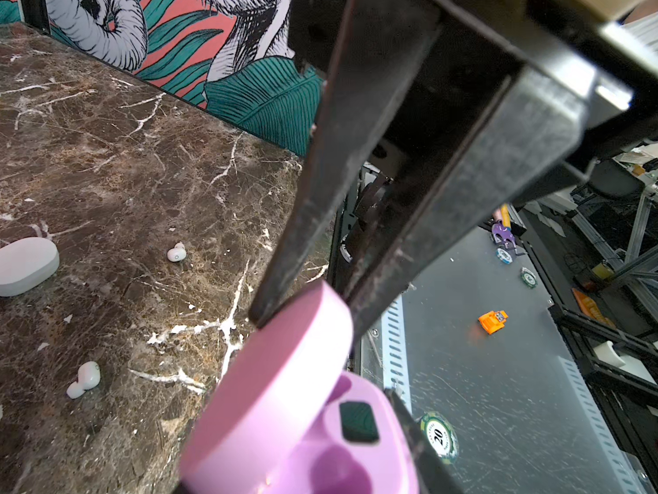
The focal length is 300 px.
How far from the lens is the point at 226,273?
387 millimetres

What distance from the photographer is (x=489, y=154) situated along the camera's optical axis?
6.5 cm

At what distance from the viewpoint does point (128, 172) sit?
1.377ft

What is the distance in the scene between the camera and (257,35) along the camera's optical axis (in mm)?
589

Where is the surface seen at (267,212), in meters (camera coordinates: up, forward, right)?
(0.055, 0.494, -0.106)

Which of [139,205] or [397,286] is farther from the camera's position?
[139,205]

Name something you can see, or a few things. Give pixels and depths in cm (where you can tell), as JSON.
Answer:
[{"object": "poker chip", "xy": [438, 435]}, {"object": "closed white case", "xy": [18, 265], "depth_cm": 26.5}, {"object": "orange toy", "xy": [493, 320], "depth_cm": 53.4}]

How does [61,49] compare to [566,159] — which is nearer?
[566,159]

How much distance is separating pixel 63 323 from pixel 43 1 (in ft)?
2.35

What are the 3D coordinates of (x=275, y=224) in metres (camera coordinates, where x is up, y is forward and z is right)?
(0.035, 0.483, -0.090)

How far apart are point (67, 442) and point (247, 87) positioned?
0.64m

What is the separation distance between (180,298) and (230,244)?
0.11 metres

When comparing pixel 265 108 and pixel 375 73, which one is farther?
pixel 265 108

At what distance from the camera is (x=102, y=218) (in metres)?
0.36

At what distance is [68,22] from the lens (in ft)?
1.97

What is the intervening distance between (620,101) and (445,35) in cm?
4.9

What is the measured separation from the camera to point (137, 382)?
27.3 cm

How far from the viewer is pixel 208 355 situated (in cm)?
31.6
